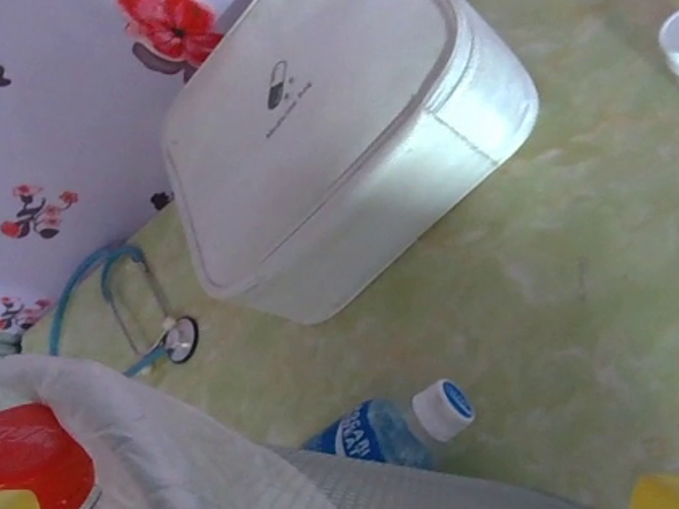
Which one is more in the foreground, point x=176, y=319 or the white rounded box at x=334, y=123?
The white rounded box at x=334, y=123.
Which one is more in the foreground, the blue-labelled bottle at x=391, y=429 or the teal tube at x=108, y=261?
The blue-labelled bottle.
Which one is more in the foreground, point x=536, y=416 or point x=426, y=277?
Point x=536, y=416.
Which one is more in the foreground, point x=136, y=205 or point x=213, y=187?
Point x=213, y=187.
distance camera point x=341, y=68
412 millimetres.
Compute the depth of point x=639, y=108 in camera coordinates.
366 millimetres.
